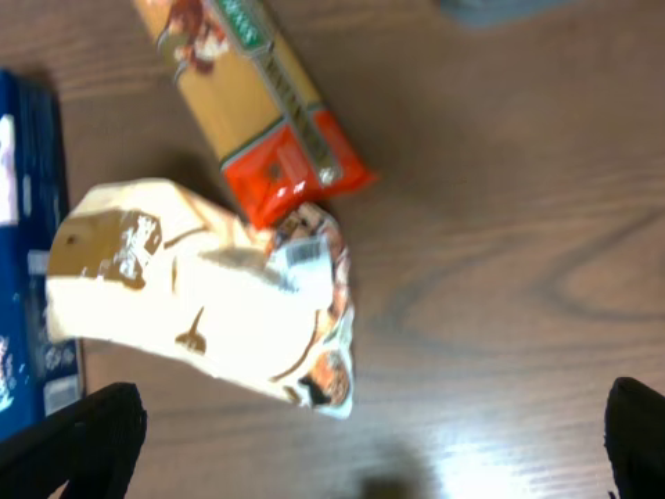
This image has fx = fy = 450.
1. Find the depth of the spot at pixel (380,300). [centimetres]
31.7
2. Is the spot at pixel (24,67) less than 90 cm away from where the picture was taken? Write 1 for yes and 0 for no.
1
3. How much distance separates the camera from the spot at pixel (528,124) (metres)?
0.314
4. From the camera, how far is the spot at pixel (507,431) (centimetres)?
29.7
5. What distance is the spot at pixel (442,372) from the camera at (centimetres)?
30.6
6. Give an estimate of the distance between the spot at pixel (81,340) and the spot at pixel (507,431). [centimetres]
31.3
